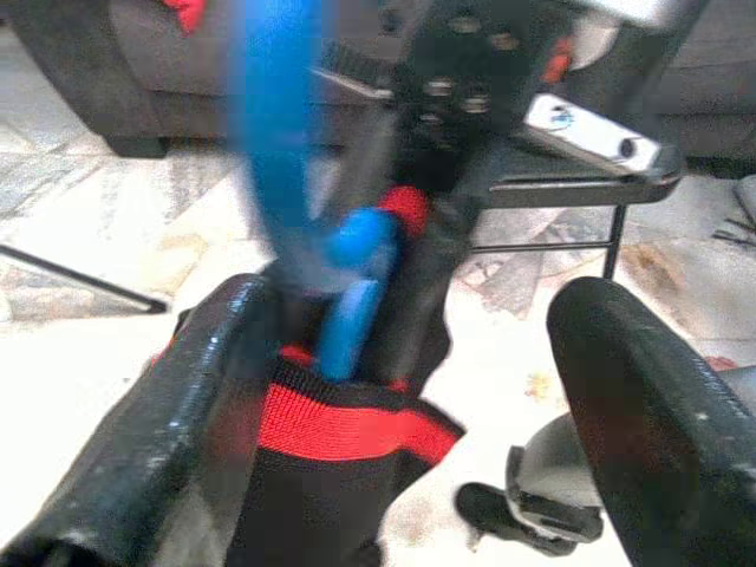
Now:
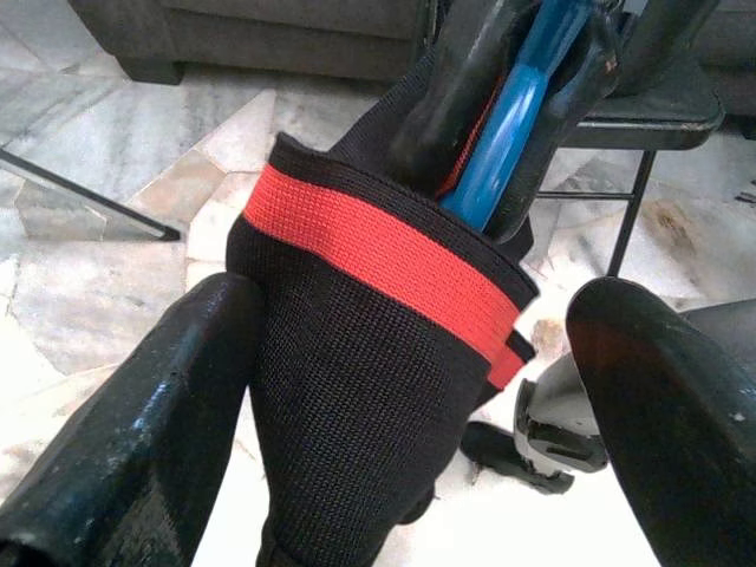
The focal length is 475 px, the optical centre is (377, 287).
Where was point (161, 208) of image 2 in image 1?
[147, 281]
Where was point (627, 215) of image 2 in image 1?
[607, 262]
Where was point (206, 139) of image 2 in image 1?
[190, 210]
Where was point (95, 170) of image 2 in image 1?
[81, 247]
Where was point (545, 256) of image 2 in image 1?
[530, 306]
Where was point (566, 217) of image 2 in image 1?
[549, 266]
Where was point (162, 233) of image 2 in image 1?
[148, 306]
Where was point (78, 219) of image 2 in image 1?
[64, 296]
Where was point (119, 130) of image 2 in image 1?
[105, 206]
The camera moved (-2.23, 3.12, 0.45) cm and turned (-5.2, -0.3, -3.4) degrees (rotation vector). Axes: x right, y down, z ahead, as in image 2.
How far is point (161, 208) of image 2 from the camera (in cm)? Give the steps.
Match in image 1: (147, 281)
Lens distortion: small
Corrected for the turn = (147, 281) rotated by (5.2, 0.3, 3.4) degrees = (151, 224)
Shift in y = 224 - 208 = 16 px
Pixels from centre = 224 - 287 = -63 px
Depth = (focal length × move down - pixels from centre × move ahead) / shift = (475 × 3.12 - (-63) × 0.45) / 16 = (1482 - (-28.35)) / 16 = 1510.35 / 16 = 94.4 cm
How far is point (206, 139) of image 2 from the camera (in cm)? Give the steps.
Match in image 1: (190, 210)
Lens distortion: small
Corrected for the turn = (190, 210) rotated by (5.2, 0.3, 3.4) degrees = (195, 154)
Shift in y = 154 - 139 = 15 px
Pixels from centre = 154 - 287 = -133 px
Depth = (focal length × move down - pixels from centre × move ahead) / shift = (475 × 3.12 - (-133) × 0.45) / 15 = (1482 - (-59.85)) / 15 = 1541.85 / 15 = 102.8 cm
